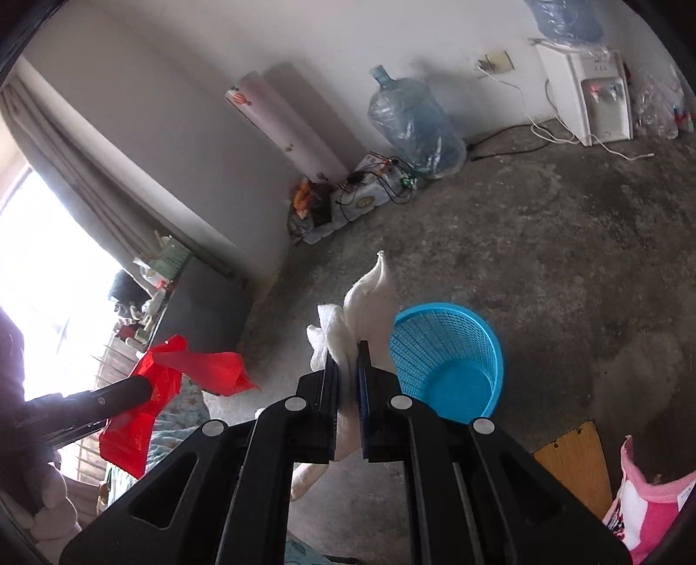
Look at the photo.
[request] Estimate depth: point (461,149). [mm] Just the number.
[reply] 927
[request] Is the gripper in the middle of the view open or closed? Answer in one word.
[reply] Closed
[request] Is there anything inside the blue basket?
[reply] The blue basket looks empty.
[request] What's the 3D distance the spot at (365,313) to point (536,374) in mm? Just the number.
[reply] 537
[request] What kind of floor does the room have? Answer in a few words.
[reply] Bare, stained grey concrete
